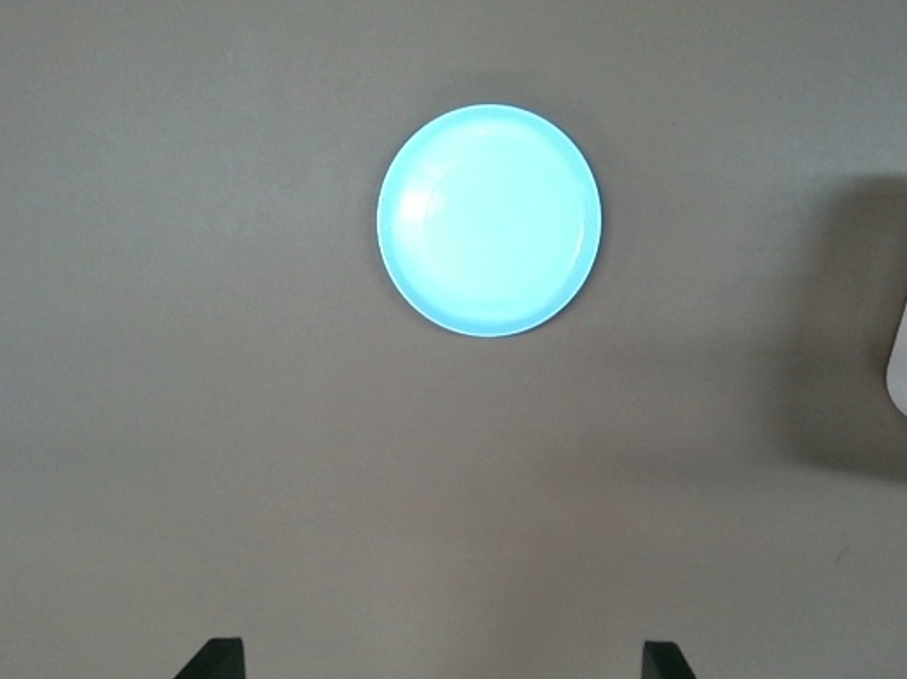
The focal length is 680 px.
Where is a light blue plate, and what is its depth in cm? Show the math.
Position in the image: (489, 198)
Edge pixels: (489, 105), (489, 336)
Apparent size = 336 - 105 = 231 px
Physical size ≈ 18.3 cm
Distance = focal length · physical size / apparent size = 680 · 18.3 / 231 = 53.9 cm
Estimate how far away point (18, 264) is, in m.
0.590
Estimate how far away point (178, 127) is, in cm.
55.7
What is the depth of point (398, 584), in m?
0.653
